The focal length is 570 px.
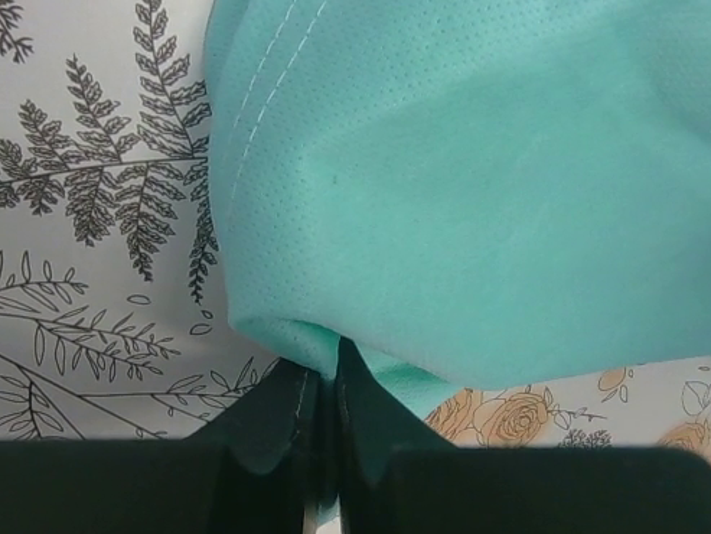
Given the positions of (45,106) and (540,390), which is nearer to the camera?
(45,106)

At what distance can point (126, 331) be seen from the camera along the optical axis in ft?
0.42

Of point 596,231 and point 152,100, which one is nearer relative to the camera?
point 152,100

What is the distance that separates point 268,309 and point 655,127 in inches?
4.47

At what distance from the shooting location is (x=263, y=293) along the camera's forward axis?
11.4cm

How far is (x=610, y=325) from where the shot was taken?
7.56 inches

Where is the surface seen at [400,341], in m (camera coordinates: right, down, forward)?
(0.011, 0.019, 0.142)

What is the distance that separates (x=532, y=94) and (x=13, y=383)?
0.14m

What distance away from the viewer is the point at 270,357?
0.15 metres

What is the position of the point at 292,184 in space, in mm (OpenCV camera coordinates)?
(-13, -16, 111)

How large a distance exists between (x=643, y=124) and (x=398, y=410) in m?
0.11

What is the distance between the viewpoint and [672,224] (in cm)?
17.8

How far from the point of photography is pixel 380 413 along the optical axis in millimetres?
89

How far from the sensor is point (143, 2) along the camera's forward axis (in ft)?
0.34

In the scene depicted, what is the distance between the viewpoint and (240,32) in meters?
0.11

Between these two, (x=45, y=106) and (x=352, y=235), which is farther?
(x=352, y=235)

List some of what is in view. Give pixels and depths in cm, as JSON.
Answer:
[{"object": "stitched hem", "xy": [290, 55], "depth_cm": 10.8}]

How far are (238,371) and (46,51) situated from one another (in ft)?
0.28
